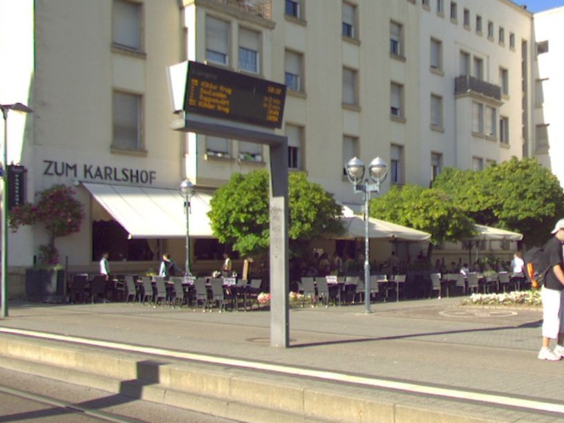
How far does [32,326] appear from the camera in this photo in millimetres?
13296

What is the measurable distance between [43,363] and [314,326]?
19.0 feet

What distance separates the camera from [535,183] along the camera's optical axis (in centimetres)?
3144

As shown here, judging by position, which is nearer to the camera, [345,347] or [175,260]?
[345,347]

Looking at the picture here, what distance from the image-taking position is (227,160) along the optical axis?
2756cm

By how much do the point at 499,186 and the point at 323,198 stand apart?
48.2 feet

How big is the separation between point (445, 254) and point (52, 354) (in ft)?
108

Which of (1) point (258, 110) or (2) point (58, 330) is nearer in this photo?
(1) point (258, 110)

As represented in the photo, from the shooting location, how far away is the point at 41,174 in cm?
2311

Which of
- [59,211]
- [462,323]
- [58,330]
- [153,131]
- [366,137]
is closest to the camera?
[58,330]

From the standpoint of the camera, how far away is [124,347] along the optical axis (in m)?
9.48

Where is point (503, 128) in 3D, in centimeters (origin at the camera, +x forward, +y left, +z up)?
(4625, -1515, 549)

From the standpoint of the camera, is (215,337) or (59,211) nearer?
(215,337)

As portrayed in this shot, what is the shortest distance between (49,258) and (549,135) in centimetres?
3694

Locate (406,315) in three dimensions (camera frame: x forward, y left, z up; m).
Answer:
(16.82, -3.09, -2.51)

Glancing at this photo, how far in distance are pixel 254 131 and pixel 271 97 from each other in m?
0.57

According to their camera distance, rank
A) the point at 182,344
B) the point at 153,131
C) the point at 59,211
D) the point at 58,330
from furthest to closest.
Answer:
1. the point at 153,131
2. the point at 59,211
3. the point at 58,330
4. the point at 182,344

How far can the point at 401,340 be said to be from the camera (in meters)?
10.8

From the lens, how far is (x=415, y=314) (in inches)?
678

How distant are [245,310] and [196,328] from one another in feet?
18.8

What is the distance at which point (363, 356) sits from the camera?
8467mm

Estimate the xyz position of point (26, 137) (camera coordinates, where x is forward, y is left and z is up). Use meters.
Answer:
(23.41, 8.27, 2.34)

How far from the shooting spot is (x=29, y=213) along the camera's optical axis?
22.3m
